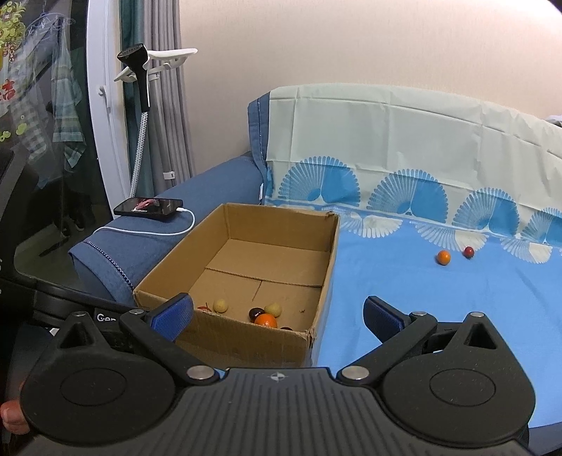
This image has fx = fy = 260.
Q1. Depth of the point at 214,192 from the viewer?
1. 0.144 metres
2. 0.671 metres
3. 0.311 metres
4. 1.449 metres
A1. 2

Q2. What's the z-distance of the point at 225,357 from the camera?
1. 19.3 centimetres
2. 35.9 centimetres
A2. 2

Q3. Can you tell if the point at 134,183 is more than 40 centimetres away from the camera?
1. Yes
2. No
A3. 1

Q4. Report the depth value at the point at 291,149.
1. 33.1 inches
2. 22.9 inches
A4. 1

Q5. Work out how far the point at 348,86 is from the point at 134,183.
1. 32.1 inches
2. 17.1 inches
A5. 1

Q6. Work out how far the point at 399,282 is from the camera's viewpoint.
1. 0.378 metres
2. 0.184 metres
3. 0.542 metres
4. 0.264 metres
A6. 3

